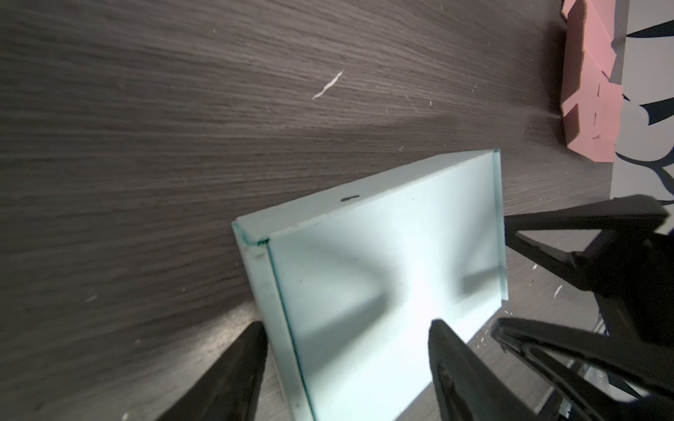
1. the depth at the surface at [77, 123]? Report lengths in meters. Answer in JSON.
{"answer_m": 0.077}
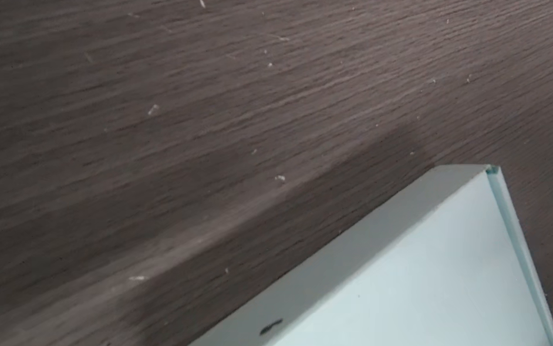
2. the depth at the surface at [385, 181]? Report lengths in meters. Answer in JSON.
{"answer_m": 0.185}
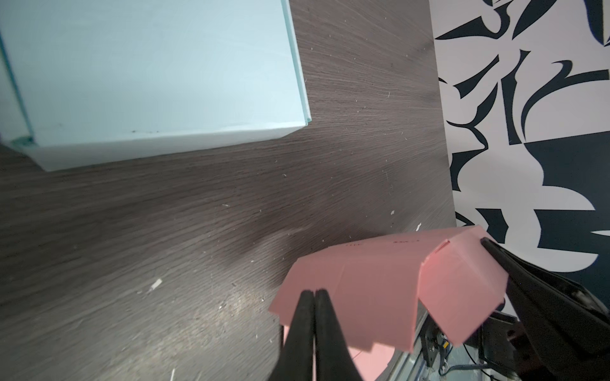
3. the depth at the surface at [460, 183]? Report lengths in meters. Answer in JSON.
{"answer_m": 0.658}
